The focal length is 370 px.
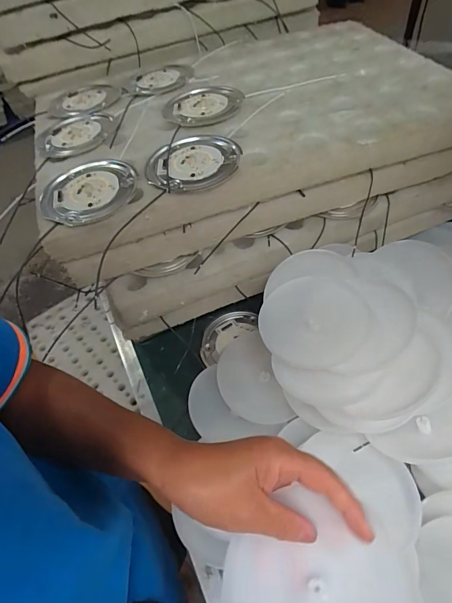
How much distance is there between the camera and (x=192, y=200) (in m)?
0.38

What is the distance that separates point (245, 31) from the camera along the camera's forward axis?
642mm

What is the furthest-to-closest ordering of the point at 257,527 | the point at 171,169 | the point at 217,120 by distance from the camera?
1. the point at 217,120
2. the point at 171,169
3. the point at 257,527

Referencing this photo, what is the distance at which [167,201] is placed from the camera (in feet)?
1.21

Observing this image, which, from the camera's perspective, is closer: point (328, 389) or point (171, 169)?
point (328, 389)

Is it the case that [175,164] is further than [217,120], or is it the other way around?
[217,120]

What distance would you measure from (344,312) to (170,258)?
201mm

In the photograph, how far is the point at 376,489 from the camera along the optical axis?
34.4 cm

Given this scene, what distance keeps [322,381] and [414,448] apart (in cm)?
11.3

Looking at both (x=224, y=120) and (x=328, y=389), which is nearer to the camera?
(x=328, y=389)

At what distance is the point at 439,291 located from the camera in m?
0.39

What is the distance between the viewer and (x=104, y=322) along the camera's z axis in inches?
55.67

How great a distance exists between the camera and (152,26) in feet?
2.05

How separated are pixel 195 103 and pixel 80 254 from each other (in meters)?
0.25

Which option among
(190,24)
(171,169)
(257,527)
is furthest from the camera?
(190,24)

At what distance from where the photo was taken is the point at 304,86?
48.3cm

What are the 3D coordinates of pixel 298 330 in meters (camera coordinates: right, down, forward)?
(0.075, 0.030, 0.379)

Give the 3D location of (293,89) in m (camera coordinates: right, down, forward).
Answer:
(0.089, -0.279, 0.483)

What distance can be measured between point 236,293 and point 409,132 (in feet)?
0.88

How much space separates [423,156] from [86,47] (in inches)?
20.12

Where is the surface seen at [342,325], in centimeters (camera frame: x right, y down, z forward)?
(11.8, 2.4, 37.2)

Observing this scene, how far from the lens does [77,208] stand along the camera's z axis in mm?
378

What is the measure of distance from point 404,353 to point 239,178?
0.23 m
